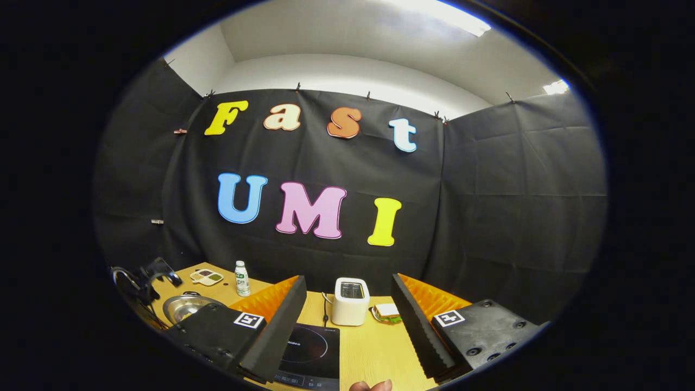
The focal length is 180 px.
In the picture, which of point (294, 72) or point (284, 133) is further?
point (294, 72)

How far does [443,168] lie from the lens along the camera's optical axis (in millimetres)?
1150

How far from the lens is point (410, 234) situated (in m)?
1.044

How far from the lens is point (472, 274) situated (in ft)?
2.308

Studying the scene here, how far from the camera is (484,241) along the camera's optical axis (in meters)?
0.717

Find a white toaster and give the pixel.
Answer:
(351, 301)

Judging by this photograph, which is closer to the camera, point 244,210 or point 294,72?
point 244,210

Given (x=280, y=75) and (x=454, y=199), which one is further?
(x=280, y=75)

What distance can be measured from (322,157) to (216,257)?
1007 millimetres

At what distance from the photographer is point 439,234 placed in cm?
103.3

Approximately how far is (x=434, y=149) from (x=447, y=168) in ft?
0.607

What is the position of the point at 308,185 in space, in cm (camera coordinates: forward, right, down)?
(98.5, -23.3, -8.9)

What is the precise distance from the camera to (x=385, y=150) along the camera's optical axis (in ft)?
3.536

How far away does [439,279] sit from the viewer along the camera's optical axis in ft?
2.944

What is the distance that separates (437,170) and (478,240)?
0.625 m

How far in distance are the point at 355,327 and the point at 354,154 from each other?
1.026 meters

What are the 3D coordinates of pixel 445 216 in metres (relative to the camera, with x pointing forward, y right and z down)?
(1.033, 0.649, 0.128)

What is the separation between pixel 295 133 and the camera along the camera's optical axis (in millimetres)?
1007
